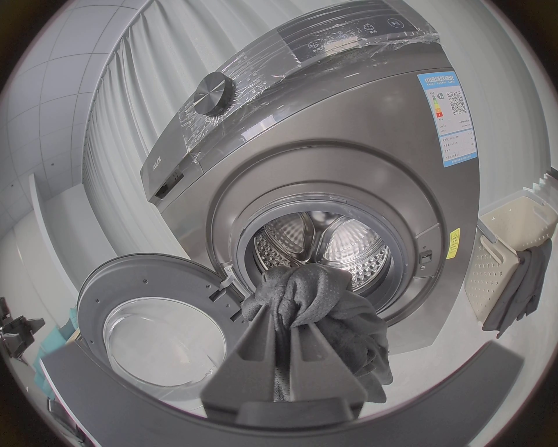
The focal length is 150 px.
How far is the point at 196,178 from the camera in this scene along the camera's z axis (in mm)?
229

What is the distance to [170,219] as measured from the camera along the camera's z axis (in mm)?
312

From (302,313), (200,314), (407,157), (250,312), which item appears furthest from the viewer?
(200,314)

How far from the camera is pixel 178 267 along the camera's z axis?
0.864 ft

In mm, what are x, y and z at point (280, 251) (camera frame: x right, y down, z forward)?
(7, 123, 644)

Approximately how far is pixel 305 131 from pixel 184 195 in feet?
0.781

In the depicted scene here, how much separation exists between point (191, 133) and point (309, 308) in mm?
259

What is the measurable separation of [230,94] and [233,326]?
1.475 ft

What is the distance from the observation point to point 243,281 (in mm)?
330

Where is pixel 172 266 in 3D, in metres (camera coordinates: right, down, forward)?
(-0.212, 0.085, 0.257)

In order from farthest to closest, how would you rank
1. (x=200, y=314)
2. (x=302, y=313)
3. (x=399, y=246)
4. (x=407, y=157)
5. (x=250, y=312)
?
1. (x=200, y=314)
2. (x=399, y=246)
3. (x=407, y=157)
4. (x=250, y=312)
5. (x=302, y=313)

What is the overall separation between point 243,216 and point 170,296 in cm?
22.8

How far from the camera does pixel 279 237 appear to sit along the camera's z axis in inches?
24.83

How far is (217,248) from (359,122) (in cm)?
33.2

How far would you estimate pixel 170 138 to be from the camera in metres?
0.208

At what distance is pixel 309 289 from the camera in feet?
0.244

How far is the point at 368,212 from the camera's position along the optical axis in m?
0.181

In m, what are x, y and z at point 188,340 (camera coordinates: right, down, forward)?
(-0.213, 0.274, 0.265)

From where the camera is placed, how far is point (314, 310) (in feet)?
0.226

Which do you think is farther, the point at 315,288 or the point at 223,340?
the point at 223,340

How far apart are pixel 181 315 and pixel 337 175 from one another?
392mm

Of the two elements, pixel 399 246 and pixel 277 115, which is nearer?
pixel 277 115

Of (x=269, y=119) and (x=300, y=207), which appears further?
(x=300, y=207)
